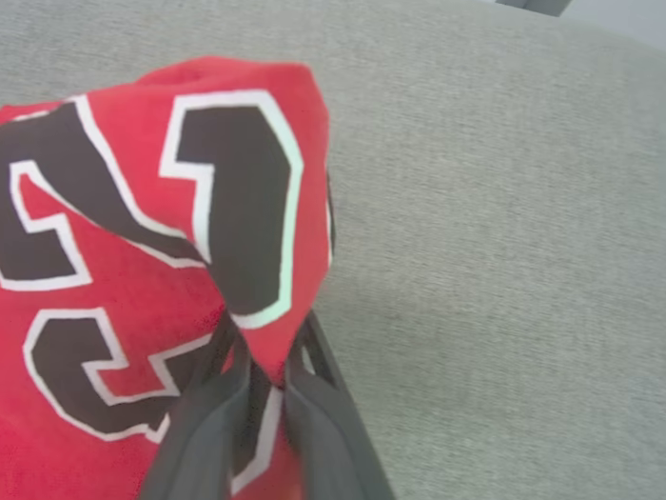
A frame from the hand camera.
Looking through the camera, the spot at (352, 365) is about 21.0 cm away.
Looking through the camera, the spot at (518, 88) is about 28.5 cm away.
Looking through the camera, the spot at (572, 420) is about 22.5 cm away.
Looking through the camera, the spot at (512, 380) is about 22.4 cm away.
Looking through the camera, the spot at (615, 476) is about 22.0 cm away.
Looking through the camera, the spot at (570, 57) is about 30.6 cm away.
